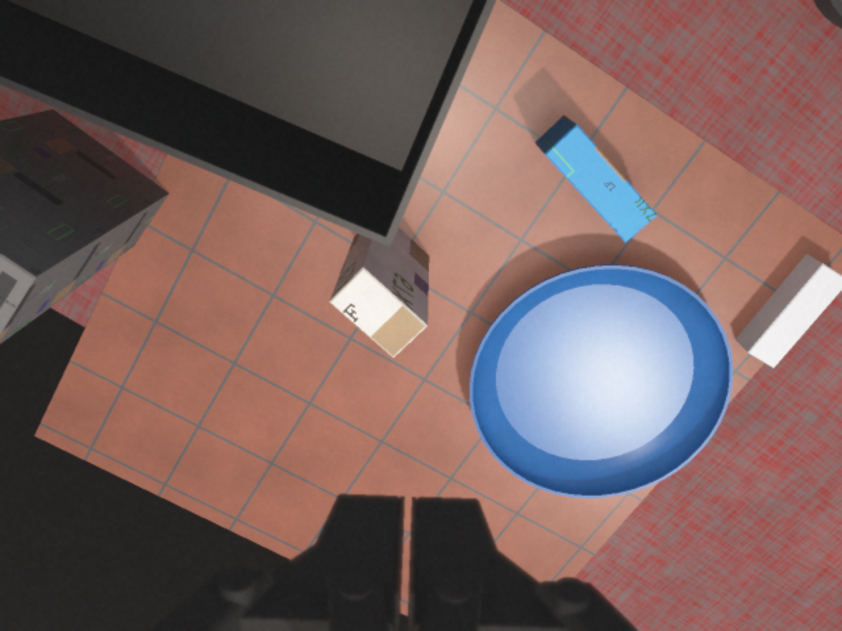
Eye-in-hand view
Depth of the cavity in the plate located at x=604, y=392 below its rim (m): 0.019
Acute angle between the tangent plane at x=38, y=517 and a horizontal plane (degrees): 90
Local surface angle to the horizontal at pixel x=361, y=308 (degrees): 0
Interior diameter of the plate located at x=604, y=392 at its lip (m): 0.166
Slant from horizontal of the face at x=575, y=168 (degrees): 0
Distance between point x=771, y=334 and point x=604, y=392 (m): 0.110
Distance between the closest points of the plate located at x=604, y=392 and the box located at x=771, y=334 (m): 0.011
